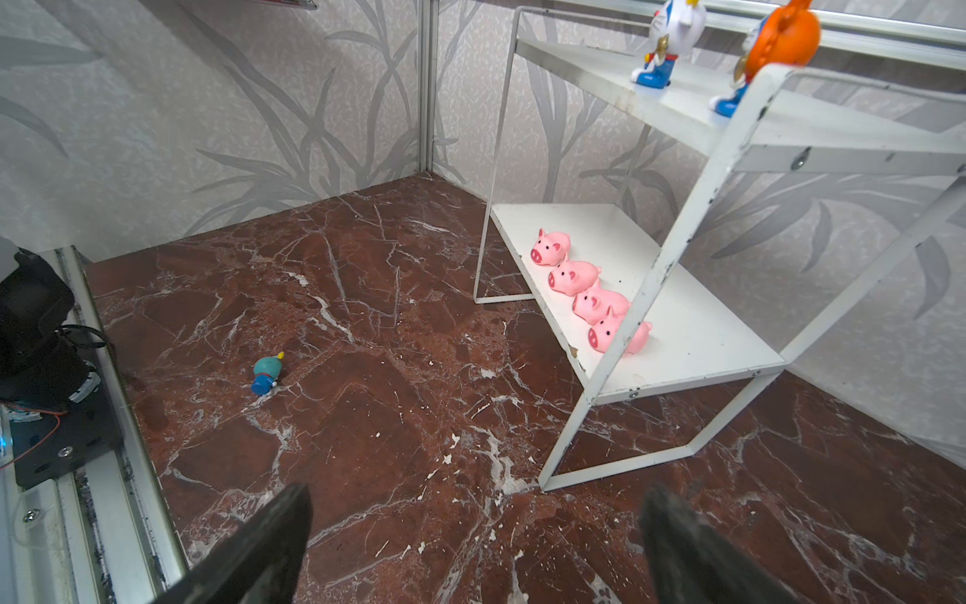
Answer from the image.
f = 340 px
Is the teal figurine found on the right side of the jaws from the camera's view?
Answer:
nope
Say the depth of the teal figurine. Report lengths in inches.
Answer:
15.9
